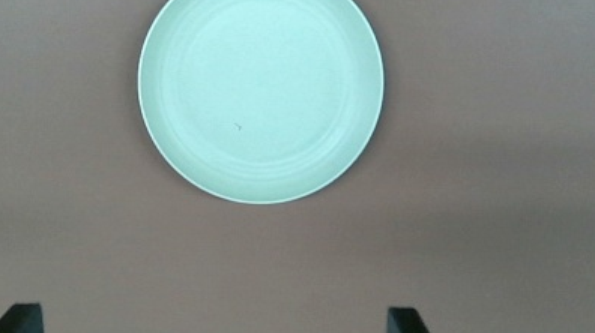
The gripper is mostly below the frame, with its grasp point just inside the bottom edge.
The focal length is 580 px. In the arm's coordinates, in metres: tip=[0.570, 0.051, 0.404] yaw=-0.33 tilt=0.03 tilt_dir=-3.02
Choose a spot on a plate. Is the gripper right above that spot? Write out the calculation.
Plate: pixel (260, 65)
Spot straight below the gripper: (255, 116)
Gap right in the image ≈ 0.005 m
Gap up in the image ≈ 0.049 m
Image right, in the arm's axes = (cos(yaw), sin(yaw)) = (cos(-0.33), sin(-0.33)) = (0.946, -0.324)
Image up, in the arm's axes = (-sin(yaw), cos(yaw)) = (0.324, 0.946)
Move = gap right * image right + gap up * image up = 0.005 * (0.946, -0.324) + 0.049 * (0.324, 0.946) = (0.021, 0.045) m
Target = tip + move = (0.570, 0.051) + (0.021, 0.045) = (0.591, 0.096) m
Distance to move = sqrt(0.021^2 + 0.045^2) = 0.050 m
Lined up (within 0.02 m)? 0.050 >= 0.02, so no
